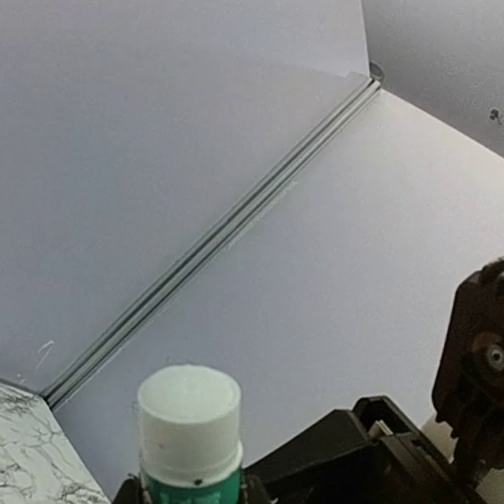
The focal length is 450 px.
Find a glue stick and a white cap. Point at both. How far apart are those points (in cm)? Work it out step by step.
Glue stick: pixel (190, 444), depth: about 6.9 cm
White cap: pixel (187, 402), depth: about 7.2 cm
Difference in the image plane: about 0.6 cm
Depth difference = 7.2 - 6.9 = 0.3 cm
Total distance = sqrt(difference in the image plane^2 + depth difference^2) = sqrt(0.6^2 + 0.3^2) = 0.7 cm
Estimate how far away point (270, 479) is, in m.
0.128
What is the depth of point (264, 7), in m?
0.612
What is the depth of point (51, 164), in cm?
55.5
